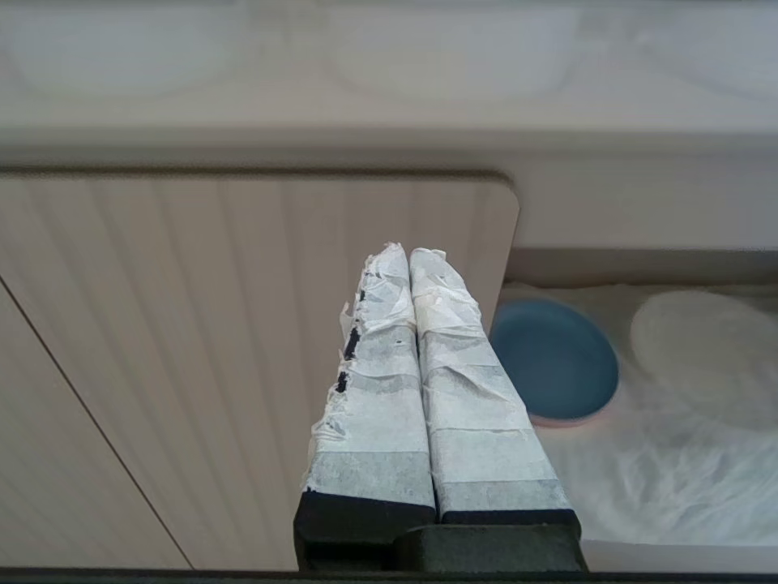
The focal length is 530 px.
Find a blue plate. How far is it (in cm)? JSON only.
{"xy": [552, 347], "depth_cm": 74.6}
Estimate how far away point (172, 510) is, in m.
0.737
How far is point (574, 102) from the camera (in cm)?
34.9
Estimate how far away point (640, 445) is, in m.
0.662
